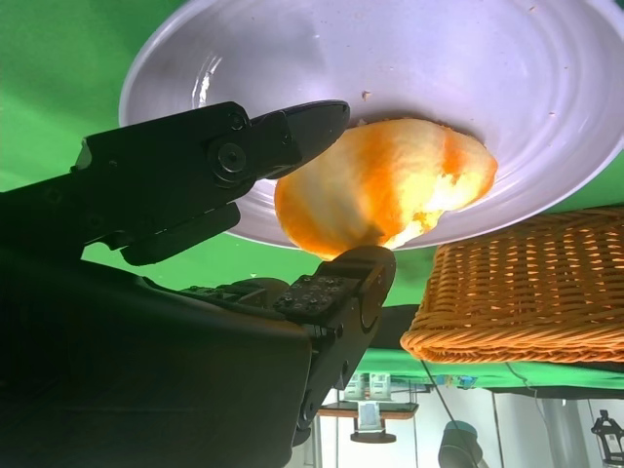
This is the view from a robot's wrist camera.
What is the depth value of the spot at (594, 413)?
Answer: 1.200 metres
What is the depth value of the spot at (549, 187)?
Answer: 0.183 metres
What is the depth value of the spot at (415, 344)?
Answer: 0.244 metres
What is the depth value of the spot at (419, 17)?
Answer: 0.120 metres
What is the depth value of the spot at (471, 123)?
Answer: 0.166 metres
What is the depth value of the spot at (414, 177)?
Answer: 0.149 metres
